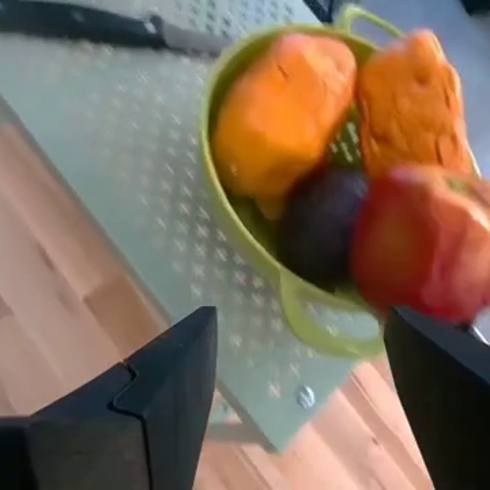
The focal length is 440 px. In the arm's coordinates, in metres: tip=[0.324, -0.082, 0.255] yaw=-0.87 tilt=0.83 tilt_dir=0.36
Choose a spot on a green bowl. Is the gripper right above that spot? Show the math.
Green bowl: at (291, 294)
Spot straight below the gripper: (163, 397)
Offset right in the picture ≈ 0.017 m
Offset up in the picture ≈ 0.023 m
Picture right, in the arm's axes = (cos(yaw), sin(yaw)) = (cos(-0.87), sin(-0.87)) = (0.645, -0.764)
Picture up, in the arm's axes = (-sin(yaw), cos(yaw)) = (0.764, 0.645)
Move = offset right × picture right + offset up × picture up = 0.017 × (0.645, -0.764) + 0.023 × (0.764, 0.645) = (0.029, 0.002) m
New position = tip + move = (0.324, -0.082) + (0.029, 0.002) = (0.353, -0.080) m
Length of the move = √(0.029² + 0.002²) = 0.029 m
Lined up (within 0.02 m)? 0.029 ≥ 0.02, so no
